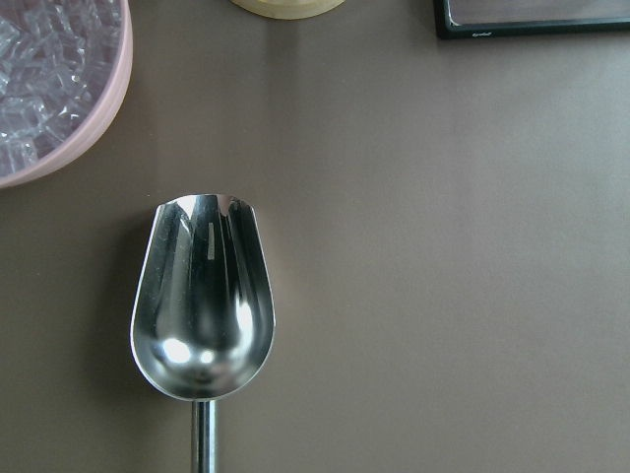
I'd like the distance from the camera to the metal scoop at pixel (x=202, y=305). -> Depth: 0.331 m.
How far into the scene is the spot at pixel (x=18, y=291), counting from the camera? -> It's roughly 0.343 m from the lens.
How far back from the lens is the spot at pixel (x=525, y=289)? -> Roughly 0.380 m.
Camera-to-spot at pixel (x=594, y=53) range? -> Depth: 0.391 m.
How far do you reckon the metal scoop at pixel (x=202, y=305) is from the spot at pixel (x=55, y=433)? -> I get 0.150 m.
